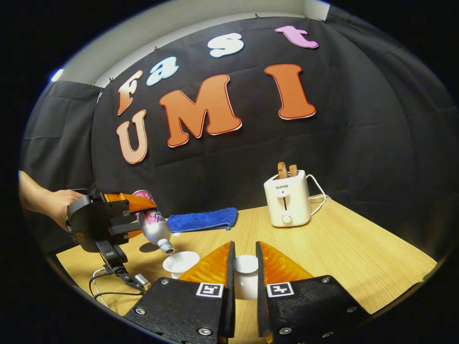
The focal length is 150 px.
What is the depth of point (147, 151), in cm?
66.9
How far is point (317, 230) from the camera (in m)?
0.33
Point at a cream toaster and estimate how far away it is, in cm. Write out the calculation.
Pixel: (286, 198)
Edge pixels: (267, 202), (309, 195)
Span in the image = √((309 - 267)² + (202 - 195)²) = 43 px
Actual span ≈ 11.7 cm
Depth = focal length × actual span / span in the image = 150 × 11.7 / 43 = 40.8 cm
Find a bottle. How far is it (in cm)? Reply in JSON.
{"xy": [155, 228], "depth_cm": 24.4}
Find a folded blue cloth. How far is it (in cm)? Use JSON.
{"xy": [202, 220], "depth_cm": 56.4}
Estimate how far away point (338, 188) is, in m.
0.55
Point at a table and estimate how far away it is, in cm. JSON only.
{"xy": [356, 253], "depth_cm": 18.9}
